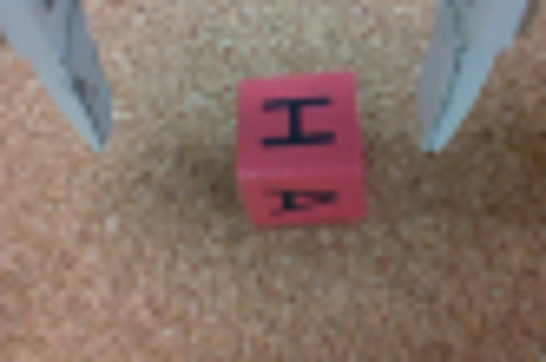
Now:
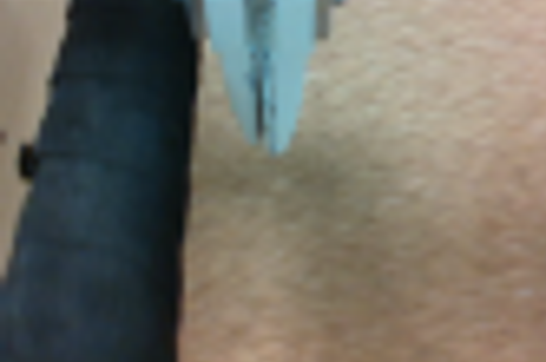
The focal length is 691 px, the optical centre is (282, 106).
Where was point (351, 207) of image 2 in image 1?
out of view
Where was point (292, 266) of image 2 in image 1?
out of view
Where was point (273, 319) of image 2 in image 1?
out of view
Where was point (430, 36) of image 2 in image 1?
out of view
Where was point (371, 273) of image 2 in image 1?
out of view
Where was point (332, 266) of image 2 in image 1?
out of view
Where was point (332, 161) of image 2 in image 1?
out of view
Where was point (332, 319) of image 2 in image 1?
out of view
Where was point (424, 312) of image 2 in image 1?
out of view
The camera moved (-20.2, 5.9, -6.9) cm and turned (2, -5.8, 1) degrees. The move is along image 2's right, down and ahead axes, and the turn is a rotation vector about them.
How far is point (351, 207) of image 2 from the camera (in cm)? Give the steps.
In image 1: out of view, so can't triangulate
Depth: about 28.6 cm
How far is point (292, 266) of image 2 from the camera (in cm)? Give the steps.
In image 1: out of view, so can't triangulate
Depth: about 27.4 cm
